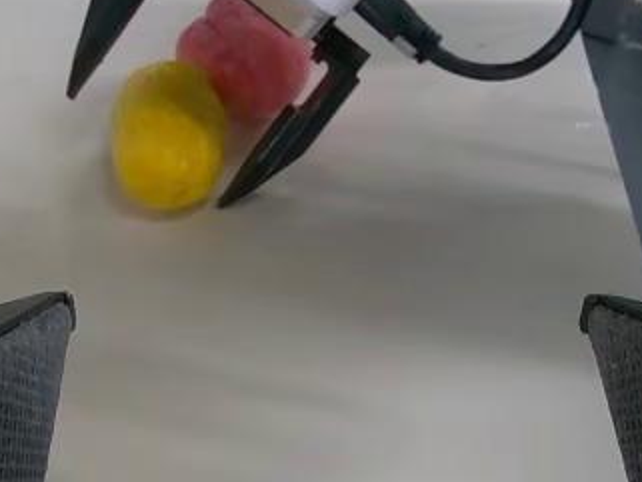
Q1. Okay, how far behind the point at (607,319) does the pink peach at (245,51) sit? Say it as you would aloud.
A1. Twenty-four centimetres

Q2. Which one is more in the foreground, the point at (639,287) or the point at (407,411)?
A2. The point at (407,411)

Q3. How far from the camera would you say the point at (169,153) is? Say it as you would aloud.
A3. Thirty centimetres

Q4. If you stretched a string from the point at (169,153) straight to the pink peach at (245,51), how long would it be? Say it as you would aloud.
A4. Seven centimetres

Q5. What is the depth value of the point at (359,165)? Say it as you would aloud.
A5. Thirty-five centimetres

